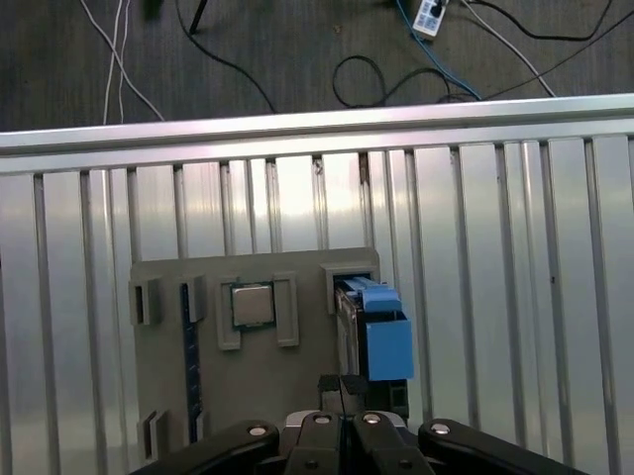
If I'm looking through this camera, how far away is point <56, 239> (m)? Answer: 0.335 m
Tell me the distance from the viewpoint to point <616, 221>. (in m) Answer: 0.343 m
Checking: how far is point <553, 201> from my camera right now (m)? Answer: 0.345 m
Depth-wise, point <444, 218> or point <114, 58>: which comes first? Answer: point <444, 218>
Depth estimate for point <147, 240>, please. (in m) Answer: 0.337 m
